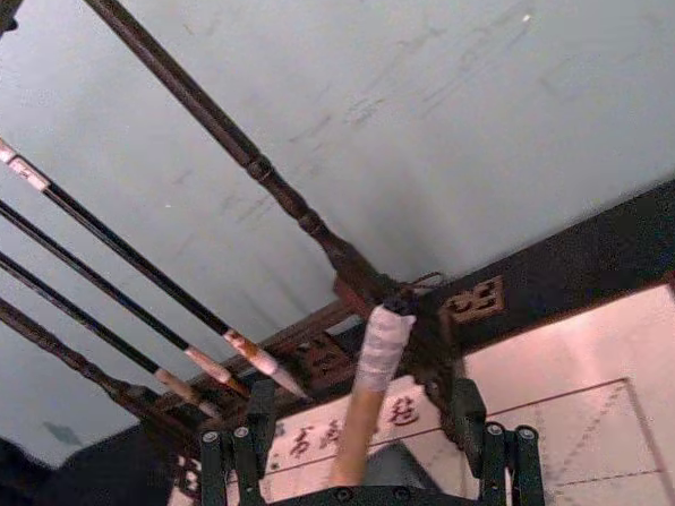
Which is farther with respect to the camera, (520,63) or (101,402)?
(101,402)

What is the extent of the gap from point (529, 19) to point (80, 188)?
392 mm

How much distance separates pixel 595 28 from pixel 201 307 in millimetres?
301

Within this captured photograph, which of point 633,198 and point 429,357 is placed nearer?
point 429,357

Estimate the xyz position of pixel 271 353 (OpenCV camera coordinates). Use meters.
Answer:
(-0.047, 0.072, 0.318)

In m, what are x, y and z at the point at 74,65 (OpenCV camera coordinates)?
(-0.199, -0.142, 0.337)

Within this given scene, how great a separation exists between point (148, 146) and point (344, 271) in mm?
219

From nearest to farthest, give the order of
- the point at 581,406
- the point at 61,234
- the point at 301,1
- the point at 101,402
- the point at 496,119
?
the point at 581,406 → the point at 301,1 → the point at 496,119 → the point at 61,234 → the point at 101,402

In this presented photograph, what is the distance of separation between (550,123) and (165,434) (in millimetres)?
398

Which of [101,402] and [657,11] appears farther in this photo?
[101,402]

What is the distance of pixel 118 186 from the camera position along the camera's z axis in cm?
40.3

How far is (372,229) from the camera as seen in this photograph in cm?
38.5

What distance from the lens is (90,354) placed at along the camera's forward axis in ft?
1.958

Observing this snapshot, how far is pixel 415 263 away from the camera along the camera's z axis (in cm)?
40.0

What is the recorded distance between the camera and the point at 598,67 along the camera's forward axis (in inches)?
11.02

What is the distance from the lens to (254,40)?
0.994ft

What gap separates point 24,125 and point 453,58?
35.3 centimetres

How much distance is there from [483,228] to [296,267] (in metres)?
0.176

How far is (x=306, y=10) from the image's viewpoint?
0.287 m

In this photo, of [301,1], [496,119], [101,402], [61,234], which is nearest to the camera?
[301,1]

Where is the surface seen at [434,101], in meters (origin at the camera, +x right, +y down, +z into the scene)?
(0.068, -0.106, 0.310)

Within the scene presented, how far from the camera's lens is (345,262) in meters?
0.258

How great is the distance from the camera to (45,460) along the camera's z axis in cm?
85.9
